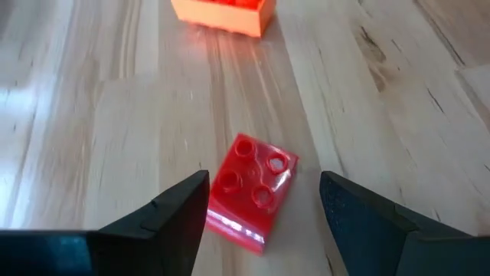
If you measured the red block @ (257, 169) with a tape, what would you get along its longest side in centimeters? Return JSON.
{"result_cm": 4.8}
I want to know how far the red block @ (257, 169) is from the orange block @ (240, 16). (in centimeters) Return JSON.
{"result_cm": 10.4}
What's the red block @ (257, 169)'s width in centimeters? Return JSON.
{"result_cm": 3.1}
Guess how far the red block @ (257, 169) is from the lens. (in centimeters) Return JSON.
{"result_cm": 11.4}
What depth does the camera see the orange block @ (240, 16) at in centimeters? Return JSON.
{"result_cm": 15.9}
